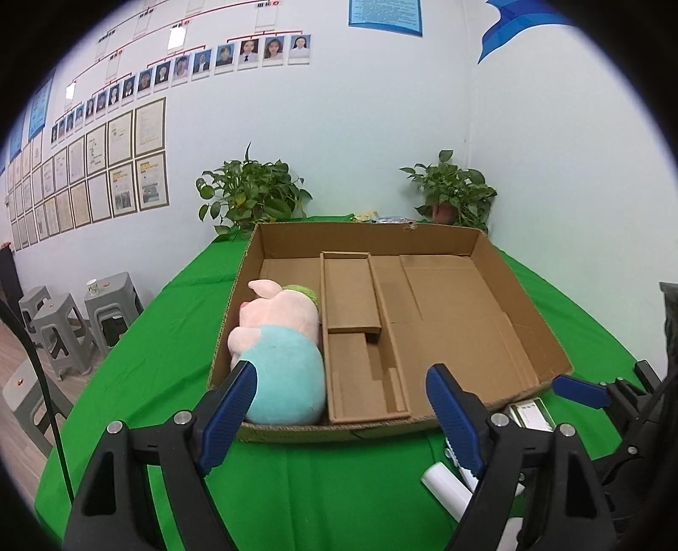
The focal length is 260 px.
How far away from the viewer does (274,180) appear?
3.262 ft

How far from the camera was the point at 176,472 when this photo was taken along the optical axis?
1.95 inches

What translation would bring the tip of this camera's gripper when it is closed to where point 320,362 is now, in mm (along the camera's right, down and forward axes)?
(-20, 33, 117)

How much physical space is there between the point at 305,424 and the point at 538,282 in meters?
0.81

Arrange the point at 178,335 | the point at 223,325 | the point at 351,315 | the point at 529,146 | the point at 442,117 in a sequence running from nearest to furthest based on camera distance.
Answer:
the point at 223,325 < the point at 351,315 < the point at 178,335 < the point at 529,146 < the point at 442,117

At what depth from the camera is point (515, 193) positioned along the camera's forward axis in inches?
31.67

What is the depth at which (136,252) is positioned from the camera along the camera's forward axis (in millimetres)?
1238

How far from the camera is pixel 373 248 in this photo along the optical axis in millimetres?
490

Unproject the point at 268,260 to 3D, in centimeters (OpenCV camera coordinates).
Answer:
(-13.6, -6.1, 47.4)

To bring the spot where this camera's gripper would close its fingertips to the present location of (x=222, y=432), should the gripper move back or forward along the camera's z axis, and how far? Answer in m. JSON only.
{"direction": "back", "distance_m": 0.055}

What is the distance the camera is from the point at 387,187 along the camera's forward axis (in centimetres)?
121.5

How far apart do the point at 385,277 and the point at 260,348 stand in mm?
288

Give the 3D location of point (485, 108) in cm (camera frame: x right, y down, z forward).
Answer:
(67.3, -86.4, 84.7)

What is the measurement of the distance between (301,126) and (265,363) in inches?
47.14

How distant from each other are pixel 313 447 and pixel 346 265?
10.53 inches

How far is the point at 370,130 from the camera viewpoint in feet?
3.51

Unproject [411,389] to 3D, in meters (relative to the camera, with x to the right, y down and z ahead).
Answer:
(0.087, 0.120, 0.302)

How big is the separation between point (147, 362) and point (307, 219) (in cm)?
99.8

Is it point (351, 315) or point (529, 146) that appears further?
point (529, 146)

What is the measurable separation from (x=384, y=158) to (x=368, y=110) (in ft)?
0.85

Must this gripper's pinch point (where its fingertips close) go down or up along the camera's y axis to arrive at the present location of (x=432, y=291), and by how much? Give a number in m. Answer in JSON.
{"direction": "up", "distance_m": 0.038}

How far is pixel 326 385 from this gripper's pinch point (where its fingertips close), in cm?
12.3

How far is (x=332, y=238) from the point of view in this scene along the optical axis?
47.0cm

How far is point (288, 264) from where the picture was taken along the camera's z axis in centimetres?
46.9

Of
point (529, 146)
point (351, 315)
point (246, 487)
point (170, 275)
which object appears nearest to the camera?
point (246, 487)

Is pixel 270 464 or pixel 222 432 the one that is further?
pixel 270 464

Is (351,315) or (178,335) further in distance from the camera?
(178,335)
